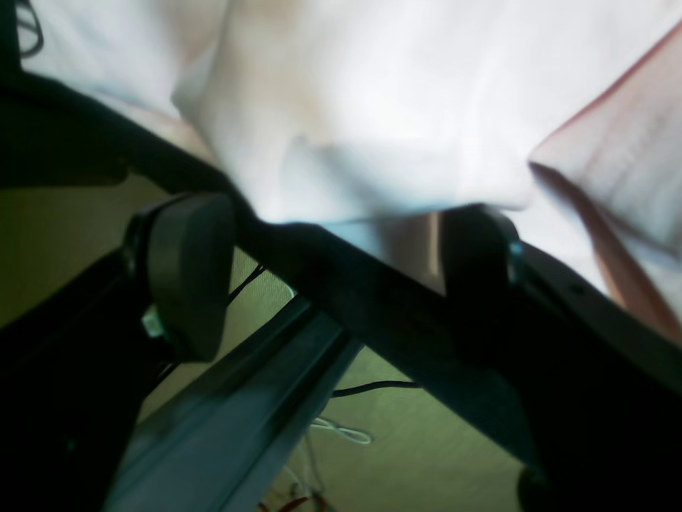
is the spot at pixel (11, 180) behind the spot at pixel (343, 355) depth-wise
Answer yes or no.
yes
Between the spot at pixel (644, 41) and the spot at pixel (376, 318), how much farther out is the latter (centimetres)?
5.4
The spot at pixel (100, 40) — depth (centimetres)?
14.4
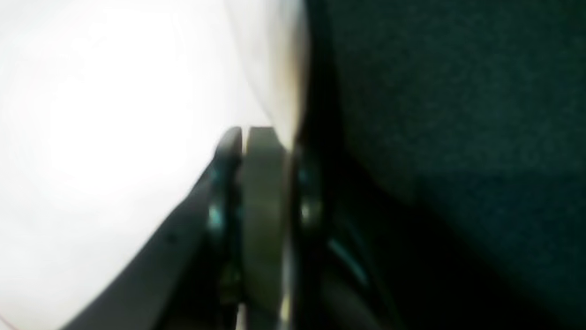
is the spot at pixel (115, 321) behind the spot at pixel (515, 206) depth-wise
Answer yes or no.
no
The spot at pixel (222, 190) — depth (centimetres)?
9.0
